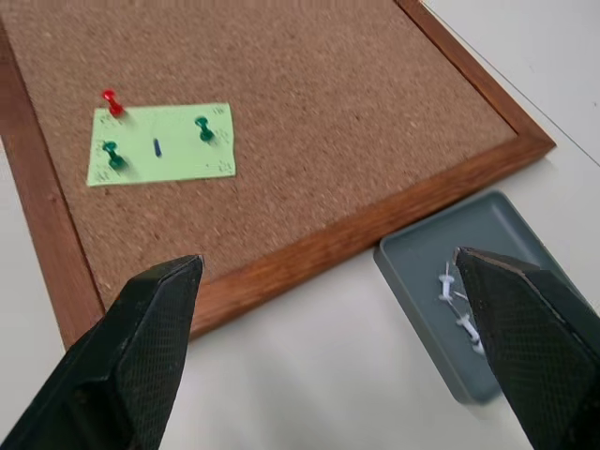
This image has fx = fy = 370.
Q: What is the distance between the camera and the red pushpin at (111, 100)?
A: 19.6 centimetres
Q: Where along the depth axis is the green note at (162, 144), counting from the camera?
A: 20.3 centimetres
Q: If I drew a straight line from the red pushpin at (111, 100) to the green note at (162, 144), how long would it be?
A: 3.5 centimetres
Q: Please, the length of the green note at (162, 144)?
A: 7.6 centimetres
